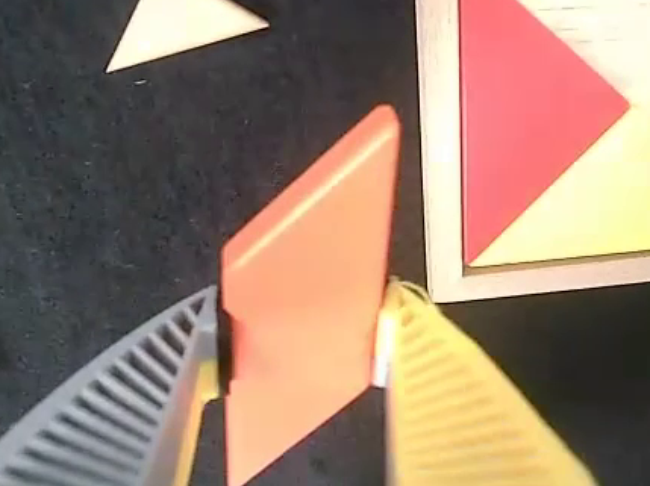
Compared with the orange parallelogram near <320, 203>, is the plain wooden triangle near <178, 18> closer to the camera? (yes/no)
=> no
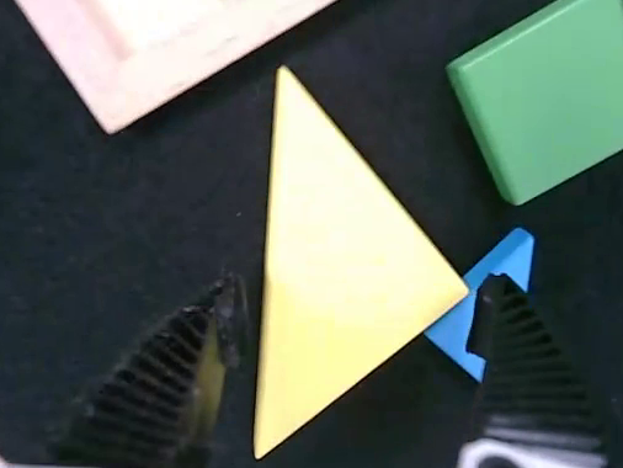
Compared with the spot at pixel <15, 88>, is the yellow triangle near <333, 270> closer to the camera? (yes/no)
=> no
